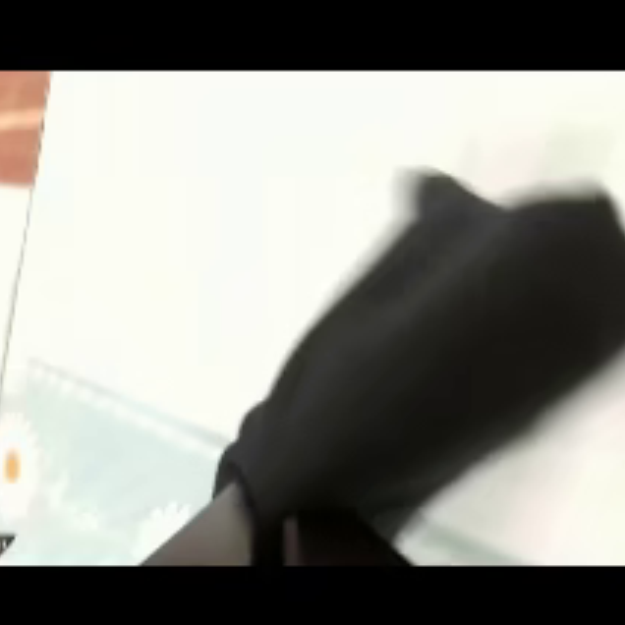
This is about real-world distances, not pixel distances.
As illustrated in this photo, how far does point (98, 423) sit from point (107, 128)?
30.3 cm

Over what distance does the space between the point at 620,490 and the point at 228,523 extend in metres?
0.28

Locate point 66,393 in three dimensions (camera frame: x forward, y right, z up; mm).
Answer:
(706, -264, -87)

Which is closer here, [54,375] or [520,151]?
[520,151]

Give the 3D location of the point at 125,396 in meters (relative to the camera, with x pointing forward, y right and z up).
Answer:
(0.636, -0.180, -0.081)

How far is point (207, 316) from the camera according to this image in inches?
22.39

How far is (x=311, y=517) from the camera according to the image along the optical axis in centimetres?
15.4

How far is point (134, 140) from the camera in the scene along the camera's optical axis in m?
0.66

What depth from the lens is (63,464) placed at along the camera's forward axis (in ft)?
2.30

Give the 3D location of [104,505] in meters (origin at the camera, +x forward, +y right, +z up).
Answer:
(0.642, -0.204, -0.190)

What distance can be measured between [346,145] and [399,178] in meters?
0.05

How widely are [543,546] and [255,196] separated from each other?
328 mm

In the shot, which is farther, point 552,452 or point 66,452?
point 66,452

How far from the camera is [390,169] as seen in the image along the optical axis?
0.46 m

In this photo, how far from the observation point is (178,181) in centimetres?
61.1

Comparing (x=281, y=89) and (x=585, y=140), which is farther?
(x=281, y=89)

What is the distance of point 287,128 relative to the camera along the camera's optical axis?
52.6 centimetres

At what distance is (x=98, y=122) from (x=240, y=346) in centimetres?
33.0

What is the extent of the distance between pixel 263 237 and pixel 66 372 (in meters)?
0.31

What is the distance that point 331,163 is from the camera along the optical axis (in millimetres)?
493

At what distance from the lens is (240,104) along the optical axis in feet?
1.86
